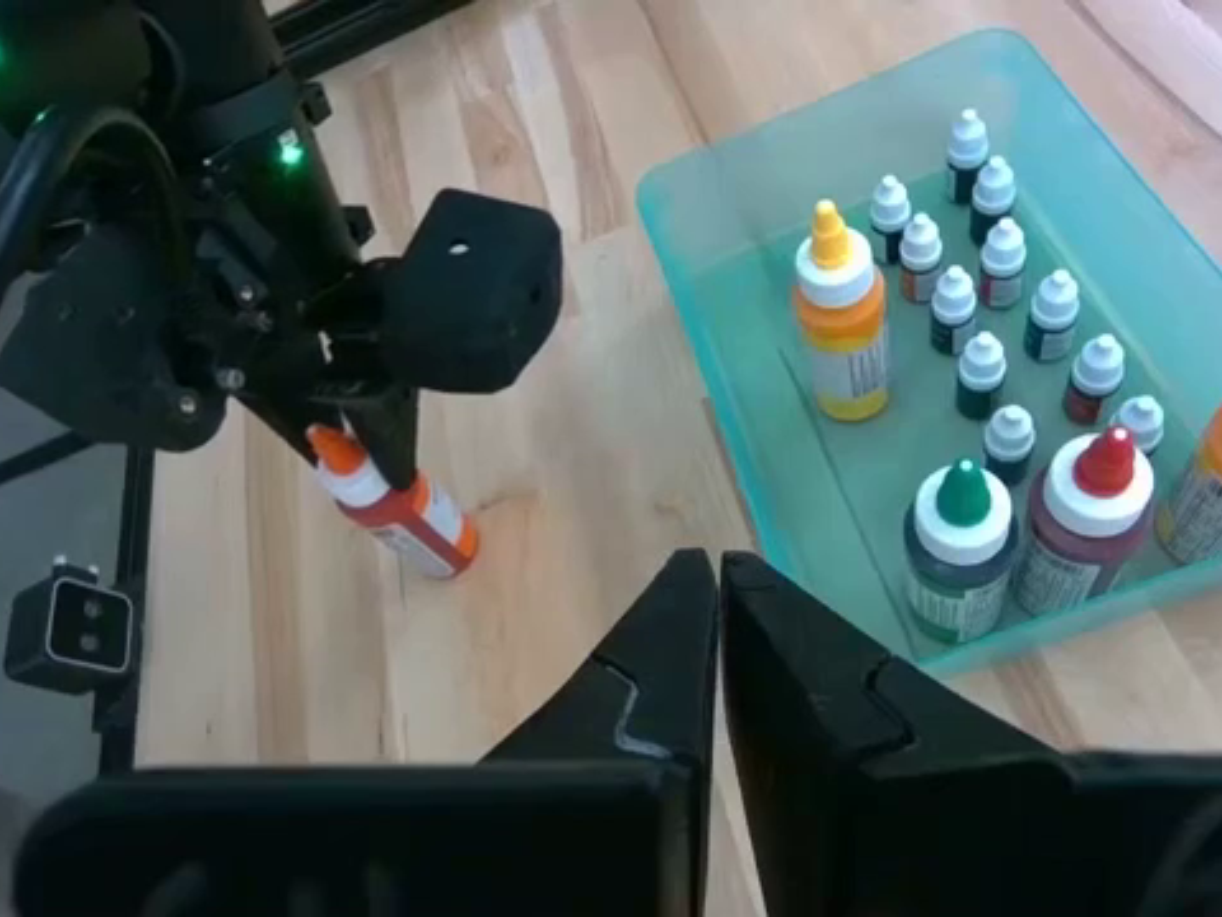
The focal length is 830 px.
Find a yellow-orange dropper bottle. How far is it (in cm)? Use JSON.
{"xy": [838, 294], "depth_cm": 30.0}
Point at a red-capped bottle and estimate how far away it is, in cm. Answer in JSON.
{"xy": [1093, 487], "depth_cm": 23.4}
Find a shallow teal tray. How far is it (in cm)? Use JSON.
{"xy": [826, 472], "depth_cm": 36.8}
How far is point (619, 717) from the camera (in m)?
0.06
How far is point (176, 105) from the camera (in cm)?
21.4
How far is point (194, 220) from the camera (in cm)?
22.1
